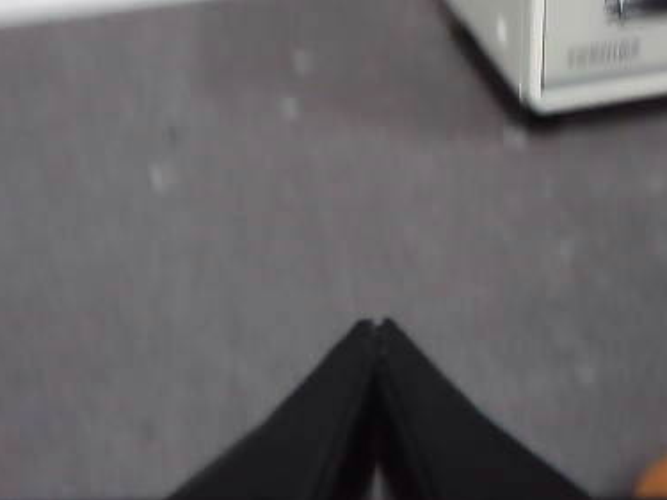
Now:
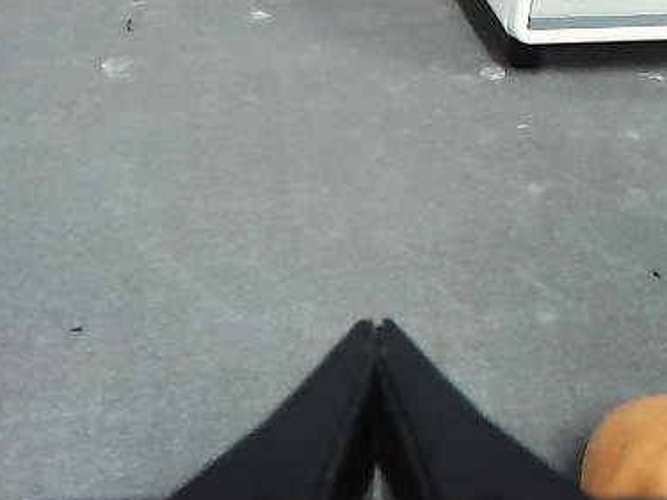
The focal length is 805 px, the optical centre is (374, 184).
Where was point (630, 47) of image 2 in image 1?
[647, 96]
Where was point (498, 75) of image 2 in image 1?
[521, 138]
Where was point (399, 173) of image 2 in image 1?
[433, 246]
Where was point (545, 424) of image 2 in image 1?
[593, 479]
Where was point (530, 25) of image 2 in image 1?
[544, 91]
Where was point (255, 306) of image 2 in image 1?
hidden
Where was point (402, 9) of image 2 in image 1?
[424, 86]
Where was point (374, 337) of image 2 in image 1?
on the gripper
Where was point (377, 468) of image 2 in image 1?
on the gripper
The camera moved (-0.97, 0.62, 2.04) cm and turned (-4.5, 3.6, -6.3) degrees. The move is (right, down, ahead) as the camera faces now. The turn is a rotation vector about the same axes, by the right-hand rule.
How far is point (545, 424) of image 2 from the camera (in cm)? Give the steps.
Match in image 1: (593, 479)
Lens distortion: small
Corrected for the turn = (593, 479) rotated by (4.5, -3.6, 6.3) degrees = (506, 424)
Shift in x = 506 - 545 = -39 px
Pixels from centre = 506 - 374 = 132 px
Depth = (focal length * move right - pixels from centre * move ahead) / shift = (805 * (-0.97) - 132 * 2.04) / (-39) = (-780.85 - 269.28) / (-39) = -1050.13 / (-39) = 26.9 cm
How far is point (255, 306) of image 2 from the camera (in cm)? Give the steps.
Match in image 1: hidden, so can't triangulate
Depth by eye ≈ 29.7 cm
